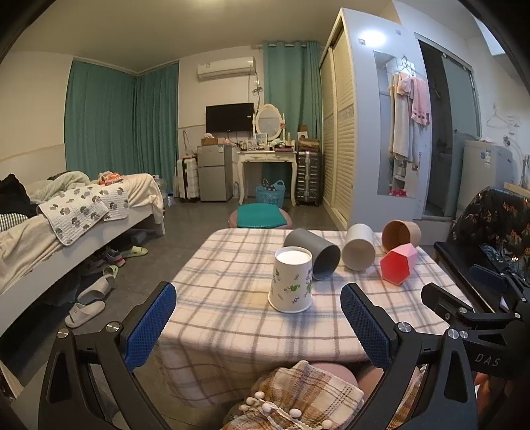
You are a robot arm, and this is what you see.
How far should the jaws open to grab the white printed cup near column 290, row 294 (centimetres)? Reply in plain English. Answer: The white printed cup near column 290, row 294 measures 5.6 centimetres across.
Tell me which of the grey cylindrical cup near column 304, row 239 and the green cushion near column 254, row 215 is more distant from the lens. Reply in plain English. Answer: Looking at the grey cylindrical cup near column 304, row 239 and the green cushion near column 254, row 215, the one further back is the green cushion.
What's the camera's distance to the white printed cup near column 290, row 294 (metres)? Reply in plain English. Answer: The white printed cup near column 290, row 294 has a depth from the camera of 0.275 metres.
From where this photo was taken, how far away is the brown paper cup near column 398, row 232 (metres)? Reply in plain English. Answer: From the lens, the brown paper cup near column 398, row 232 is about 0.424 metres away.
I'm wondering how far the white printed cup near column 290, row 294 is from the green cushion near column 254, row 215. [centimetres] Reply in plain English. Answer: A string stretched from the green cushion near column 254, row 215 to the white printed cup near column 290, row 294 would measure 58.4 centimetres.
